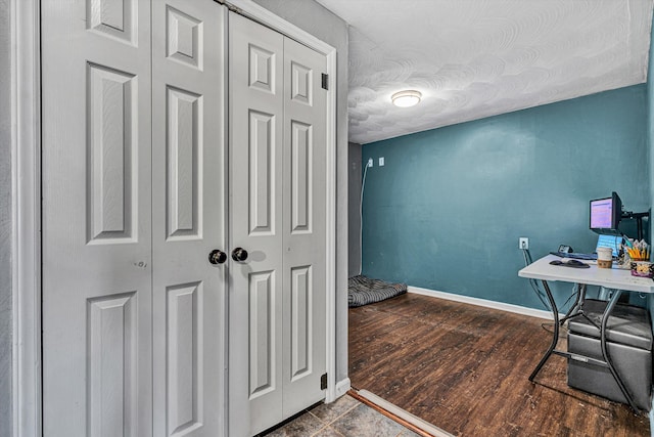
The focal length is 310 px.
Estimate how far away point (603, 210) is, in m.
2.404
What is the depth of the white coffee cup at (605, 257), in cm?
202.3
